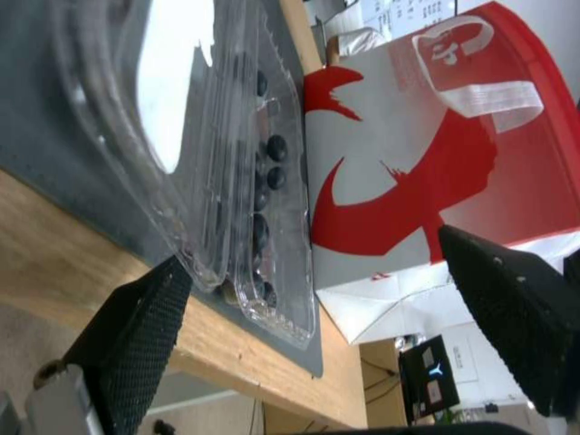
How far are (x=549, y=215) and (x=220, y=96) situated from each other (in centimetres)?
30.5

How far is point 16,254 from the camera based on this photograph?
0.09 meters

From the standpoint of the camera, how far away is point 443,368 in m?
1.47

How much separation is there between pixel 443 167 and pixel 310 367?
0.704ft

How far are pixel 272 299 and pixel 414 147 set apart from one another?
0.23 m

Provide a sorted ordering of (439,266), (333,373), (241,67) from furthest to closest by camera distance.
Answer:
(333,373), (439,266), (241,67)

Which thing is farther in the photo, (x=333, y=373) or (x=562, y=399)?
(x=333, y=373)

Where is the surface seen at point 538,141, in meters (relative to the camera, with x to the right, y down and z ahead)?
(0.249, -0.063, 0.287)

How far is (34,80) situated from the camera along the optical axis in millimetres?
88

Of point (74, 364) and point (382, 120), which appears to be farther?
point (382, 120)

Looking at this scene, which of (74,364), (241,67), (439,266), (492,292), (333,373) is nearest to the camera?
(74,364)

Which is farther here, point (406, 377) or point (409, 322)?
point (406, 377)

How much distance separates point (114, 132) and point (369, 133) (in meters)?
0.32

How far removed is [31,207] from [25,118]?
0.02 m

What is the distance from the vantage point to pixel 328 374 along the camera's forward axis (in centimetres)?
36.3

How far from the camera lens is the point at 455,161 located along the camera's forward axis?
1.029 ft

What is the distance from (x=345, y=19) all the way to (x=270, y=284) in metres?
1.99

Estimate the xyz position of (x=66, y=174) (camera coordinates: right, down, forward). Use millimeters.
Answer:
(-71, -13, 94)

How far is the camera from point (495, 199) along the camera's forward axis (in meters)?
0.29

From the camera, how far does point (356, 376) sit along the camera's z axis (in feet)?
1.68

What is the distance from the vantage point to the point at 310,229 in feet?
1.21

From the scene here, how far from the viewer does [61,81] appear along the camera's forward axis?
0.10 metres

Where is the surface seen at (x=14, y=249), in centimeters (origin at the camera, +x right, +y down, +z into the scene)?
(-7.9, 0.5, 8.5)
